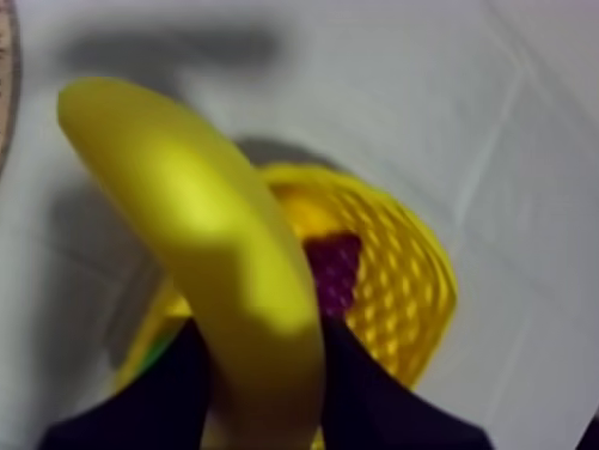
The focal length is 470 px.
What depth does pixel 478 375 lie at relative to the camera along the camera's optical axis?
448 millimetres

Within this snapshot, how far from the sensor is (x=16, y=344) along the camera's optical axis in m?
0.280

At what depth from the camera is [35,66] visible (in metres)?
0.260

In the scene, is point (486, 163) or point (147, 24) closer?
point (147, 24)

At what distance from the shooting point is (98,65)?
27.7cm

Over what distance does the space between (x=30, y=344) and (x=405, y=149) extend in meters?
0.327

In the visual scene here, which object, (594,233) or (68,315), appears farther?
(594,233)

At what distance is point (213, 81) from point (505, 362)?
409mm

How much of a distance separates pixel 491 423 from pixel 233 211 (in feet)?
1.643

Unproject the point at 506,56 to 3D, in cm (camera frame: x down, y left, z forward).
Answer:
(-16.3, -20.3, 40.1)

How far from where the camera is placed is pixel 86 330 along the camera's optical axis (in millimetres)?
299

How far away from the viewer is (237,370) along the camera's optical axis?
10.7 cm

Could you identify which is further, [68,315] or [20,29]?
[68,315]

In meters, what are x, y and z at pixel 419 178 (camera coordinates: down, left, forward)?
(-0.039, -0.100, 0.380)

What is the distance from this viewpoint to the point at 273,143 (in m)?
0.330

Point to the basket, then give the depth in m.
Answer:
(410, 277), 0.319 m

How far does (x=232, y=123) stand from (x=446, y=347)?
0.938ft

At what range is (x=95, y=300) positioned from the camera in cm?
29.9

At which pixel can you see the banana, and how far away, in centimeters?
(214, 253), 9.8 centimeters
